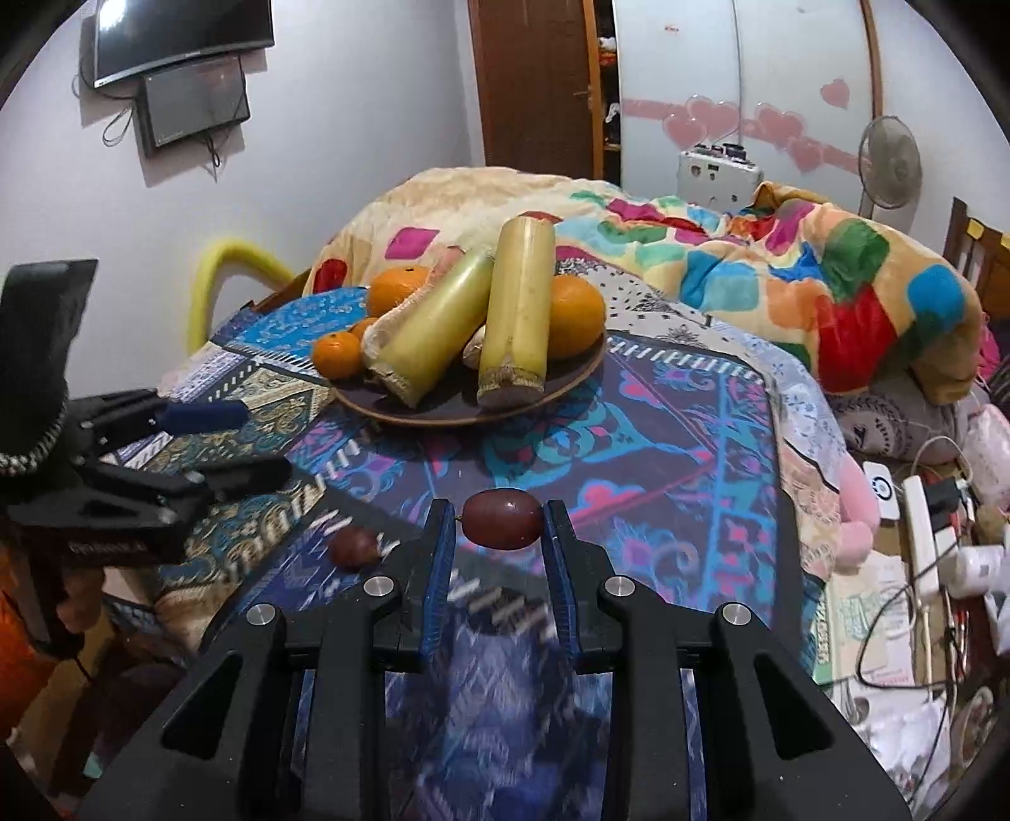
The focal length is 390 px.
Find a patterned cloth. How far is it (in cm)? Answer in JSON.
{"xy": [773, 275], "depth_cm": 45.0}
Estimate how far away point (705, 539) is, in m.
0.152
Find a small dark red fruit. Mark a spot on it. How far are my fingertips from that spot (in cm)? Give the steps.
Where the fingertips would meet: at (496, 526), depth ≈ 12.9 cm
Small dark red fruit: at (503, 517), depth ≈ 11.3 cm
Forward = object depth - fingertip depth = 11.3 - 12.9 = -1.6 cm
Right of the fingertips ≈ 0.2 cm
Down from the fingertips ≈ -0.8 cm
Straight-line distance = √(forward² + right² + down²) = √((-1.6)² + 0.2² + (-0.8)²) = 1.8 cm
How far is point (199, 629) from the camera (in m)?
0.126
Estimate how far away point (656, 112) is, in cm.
134.2
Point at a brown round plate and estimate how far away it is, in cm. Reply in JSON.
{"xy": [450, 406], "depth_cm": 22.6}
